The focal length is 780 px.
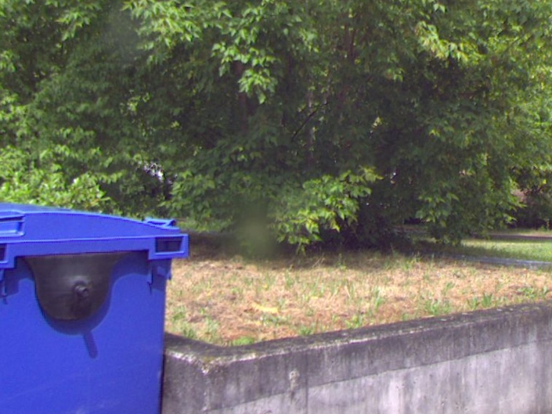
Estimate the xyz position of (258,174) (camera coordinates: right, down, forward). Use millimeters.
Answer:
(-175, -300, 7574)

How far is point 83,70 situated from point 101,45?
0.37 m

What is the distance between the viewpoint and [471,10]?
307 inches

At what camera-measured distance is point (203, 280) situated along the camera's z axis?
5736mm

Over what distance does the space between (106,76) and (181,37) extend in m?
1.22

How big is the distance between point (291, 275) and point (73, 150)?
8.25 ft

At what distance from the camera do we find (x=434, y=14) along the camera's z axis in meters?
7.07

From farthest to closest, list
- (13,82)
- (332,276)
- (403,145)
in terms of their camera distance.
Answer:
(13,82) > (403,145) > (332,276)

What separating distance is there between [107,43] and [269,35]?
2.41 metres

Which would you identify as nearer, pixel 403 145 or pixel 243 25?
pixel 243 25

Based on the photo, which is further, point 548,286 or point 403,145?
point 403,145

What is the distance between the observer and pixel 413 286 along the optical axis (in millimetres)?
5525

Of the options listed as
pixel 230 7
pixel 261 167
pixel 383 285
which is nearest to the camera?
pixel 383 285

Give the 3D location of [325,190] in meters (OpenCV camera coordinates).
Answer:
(0.45, -0.15, 7.18)

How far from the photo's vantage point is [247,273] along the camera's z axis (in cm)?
644

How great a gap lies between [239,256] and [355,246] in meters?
2.38

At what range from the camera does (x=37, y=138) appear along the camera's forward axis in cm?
737

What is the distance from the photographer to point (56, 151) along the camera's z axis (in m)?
7.43

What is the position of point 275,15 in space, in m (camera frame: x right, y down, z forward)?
(-0.01, -1.56, 6.50)

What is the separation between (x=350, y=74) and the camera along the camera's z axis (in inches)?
322

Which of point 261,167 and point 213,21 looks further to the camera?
point 261,167

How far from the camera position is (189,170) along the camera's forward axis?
25.3 ft

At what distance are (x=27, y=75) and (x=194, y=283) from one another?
455cm
